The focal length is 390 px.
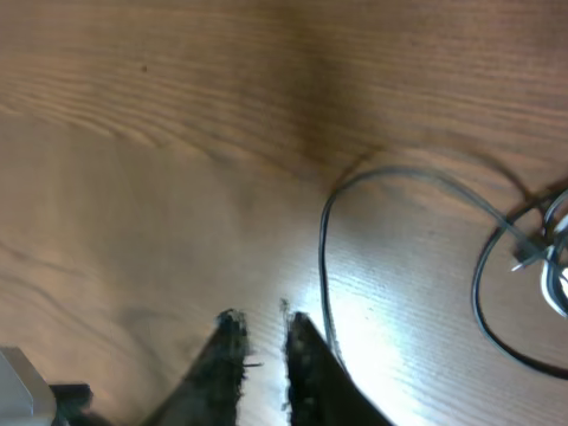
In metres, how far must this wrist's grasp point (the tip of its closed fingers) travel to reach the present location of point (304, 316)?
0.282

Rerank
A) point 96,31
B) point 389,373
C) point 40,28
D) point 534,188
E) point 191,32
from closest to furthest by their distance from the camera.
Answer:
point 534,188 → point 389,373 → point 191,32 → point 96,31 → point 40,28

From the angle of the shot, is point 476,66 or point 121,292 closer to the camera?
point 476,66

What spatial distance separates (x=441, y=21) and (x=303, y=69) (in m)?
0.113

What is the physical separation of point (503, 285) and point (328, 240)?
140 millimetres

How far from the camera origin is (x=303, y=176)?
0.355m

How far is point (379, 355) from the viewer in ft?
1.143

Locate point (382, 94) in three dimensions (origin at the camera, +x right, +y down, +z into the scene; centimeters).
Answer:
(8.1, -9.8, 32.1)

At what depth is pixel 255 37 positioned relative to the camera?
355mm

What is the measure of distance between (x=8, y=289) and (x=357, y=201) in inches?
20.71

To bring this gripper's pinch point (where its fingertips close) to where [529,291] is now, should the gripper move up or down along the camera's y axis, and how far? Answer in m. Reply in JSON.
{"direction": "down", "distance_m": 0.025}

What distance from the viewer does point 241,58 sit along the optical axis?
362mm

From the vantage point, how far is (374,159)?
33.0 cm

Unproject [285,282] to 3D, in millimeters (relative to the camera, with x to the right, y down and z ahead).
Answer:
(1, 67, 373)

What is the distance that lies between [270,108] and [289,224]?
0.361 feet

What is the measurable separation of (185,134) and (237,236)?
12.0 centimetres

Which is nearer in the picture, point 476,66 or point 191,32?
point 476,66

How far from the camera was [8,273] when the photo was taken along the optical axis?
0.533 meters

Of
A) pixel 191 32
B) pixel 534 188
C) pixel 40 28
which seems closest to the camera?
pixel 534 188

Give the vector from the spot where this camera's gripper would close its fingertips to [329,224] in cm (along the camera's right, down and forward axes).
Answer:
(4.8, -2.4, 25.6)

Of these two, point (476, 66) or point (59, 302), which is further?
point (59, 302)

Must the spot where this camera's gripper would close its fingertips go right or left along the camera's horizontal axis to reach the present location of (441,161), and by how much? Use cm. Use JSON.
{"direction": "right", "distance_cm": 13.1}

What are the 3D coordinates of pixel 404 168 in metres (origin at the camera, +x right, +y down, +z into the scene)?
(0.098, -0.037, 0.323)

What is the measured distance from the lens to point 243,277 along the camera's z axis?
0.390m

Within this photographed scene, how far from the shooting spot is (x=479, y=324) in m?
0.315

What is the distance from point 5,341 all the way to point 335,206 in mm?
556

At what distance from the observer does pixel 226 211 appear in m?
0.387
